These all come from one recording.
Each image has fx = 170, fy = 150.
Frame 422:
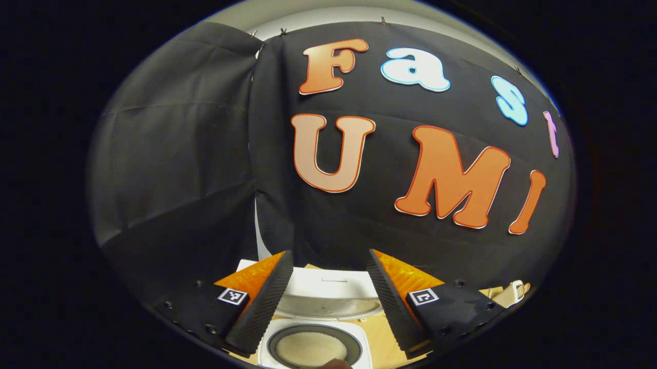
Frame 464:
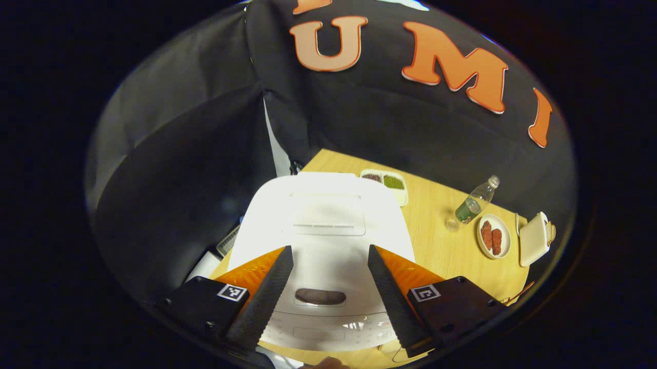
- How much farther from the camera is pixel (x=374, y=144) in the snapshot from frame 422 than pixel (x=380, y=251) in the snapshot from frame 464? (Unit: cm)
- 35.9 cm
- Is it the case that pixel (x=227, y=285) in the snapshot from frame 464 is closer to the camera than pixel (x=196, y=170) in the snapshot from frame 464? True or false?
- True
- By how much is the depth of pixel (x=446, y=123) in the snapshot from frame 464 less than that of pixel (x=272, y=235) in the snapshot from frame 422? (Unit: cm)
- 52.1 cm
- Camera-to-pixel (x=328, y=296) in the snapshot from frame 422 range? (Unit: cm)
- 14.2 cm
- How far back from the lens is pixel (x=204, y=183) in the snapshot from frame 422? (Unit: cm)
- 50.9 cm
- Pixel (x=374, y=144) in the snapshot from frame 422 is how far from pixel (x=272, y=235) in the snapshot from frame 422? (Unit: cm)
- 80.9 cm
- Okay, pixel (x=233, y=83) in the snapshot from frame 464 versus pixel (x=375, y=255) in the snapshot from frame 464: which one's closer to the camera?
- Pixel (x=375, y=255) in the snapshot from frame 464
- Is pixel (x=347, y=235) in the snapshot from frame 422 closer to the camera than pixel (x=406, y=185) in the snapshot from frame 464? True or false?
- False
